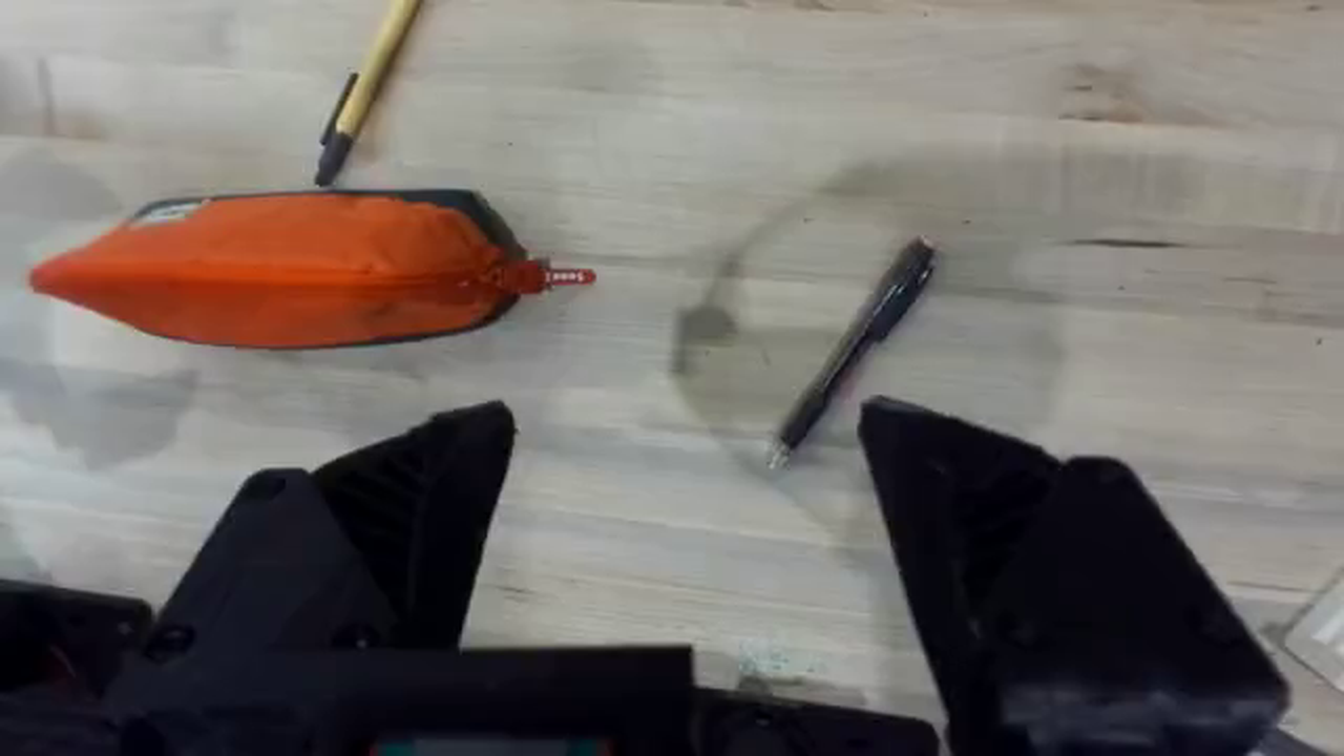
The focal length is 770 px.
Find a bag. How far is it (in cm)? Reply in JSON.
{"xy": [295, 269], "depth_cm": 36.1}
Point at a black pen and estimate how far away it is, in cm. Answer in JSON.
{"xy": [853, 347], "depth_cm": 40.5}
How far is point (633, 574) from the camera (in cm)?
45.0
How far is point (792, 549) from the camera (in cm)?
43.4
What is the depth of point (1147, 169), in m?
0.377
